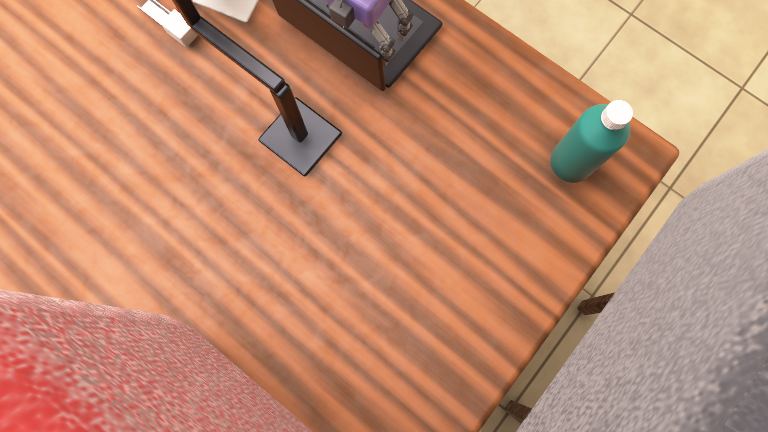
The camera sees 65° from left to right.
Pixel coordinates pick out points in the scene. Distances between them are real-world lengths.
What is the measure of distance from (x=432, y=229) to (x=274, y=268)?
0.29 metres

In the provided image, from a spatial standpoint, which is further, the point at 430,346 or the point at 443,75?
the point at 443,75

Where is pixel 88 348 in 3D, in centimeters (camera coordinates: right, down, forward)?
(-25.7, 11.5, 52.5)

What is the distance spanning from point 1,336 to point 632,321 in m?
0.63

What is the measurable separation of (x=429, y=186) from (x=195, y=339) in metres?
0.48

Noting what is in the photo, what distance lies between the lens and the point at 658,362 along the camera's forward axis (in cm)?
55.8

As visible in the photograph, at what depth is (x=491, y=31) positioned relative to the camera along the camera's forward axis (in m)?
1.16

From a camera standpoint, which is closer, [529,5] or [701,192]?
[701,192]

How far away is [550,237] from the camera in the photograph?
42.24 inches

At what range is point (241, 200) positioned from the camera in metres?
1.09

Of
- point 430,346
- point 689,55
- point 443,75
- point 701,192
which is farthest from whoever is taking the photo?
point 689,55

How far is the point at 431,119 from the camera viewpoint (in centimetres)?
112.3

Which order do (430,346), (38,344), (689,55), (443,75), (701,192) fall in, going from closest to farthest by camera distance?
(38,344) < (701,192) < (430,346) < (443,75) < (689,55)

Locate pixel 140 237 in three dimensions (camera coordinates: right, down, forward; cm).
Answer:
(-43.7, 3.9, 108.1)

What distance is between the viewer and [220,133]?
3.681 feet

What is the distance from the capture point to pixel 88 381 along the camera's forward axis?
18.23 inches

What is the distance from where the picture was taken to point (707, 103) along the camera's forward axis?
190.9cm

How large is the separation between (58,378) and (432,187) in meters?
0.75

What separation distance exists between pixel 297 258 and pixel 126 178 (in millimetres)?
351

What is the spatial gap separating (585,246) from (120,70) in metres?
0.93

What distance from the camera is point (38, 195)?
110.0cm

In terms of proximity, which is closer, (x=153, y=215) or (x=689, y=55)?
(x=153, y=215)

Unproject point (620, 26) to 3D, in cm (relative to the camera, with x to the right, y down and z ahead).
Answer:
(77.3, -61.9, 197.0)
